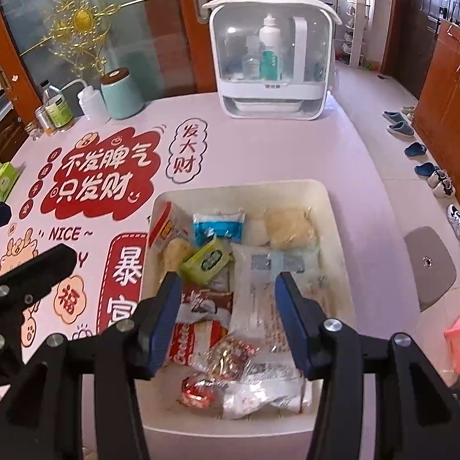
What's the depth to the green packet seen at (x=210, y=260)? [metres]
0.321 metres
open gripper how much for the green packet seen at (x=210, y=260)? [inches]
1.6 inches
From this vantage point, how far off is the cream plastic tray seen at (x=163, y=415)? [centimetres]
23.6 centimetres
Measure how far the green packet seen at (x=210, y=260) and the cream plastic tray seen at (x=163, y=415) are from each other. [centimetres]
23.0 centimetres
